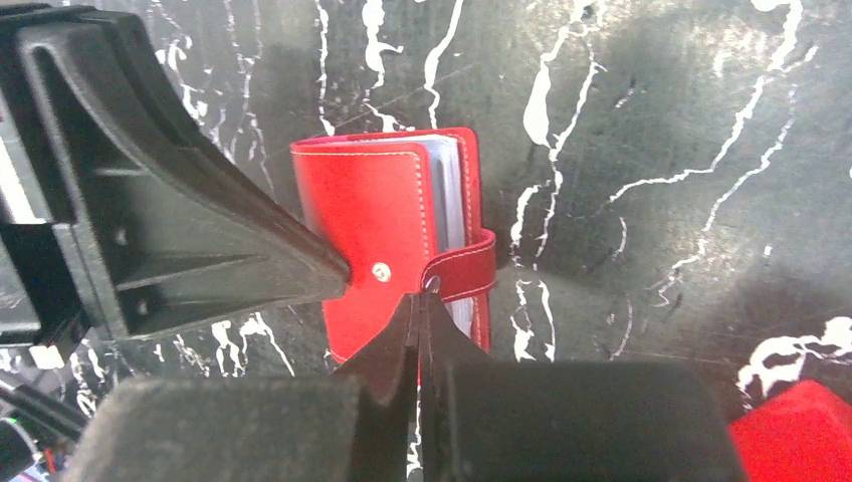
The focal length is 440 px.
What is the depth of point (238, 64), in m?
0.203
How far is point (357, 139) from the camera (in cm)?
18.7
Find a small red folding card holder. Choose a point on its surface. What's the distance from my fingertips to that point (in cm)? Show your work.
Where the fingertips would meet: at (403, 297), depth ~ 14.9 cm
Small red folding card holder: at (365, 181), depth ~ 16.3 cm
Ahead = object depth - fingertip depth = 16.3 - 14.9 = 1.4 cm
Right of the fingertips ~ -1.5 cm
Down from the fingertips ~ -4.2 cm
Distance = sqrt(ahead**2 + right**2 + down**2) = sqrt(1.4**2 + (-1.5)**2 + (-4.2)**2) = 4.7 cm
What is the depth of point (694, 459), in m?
0.029
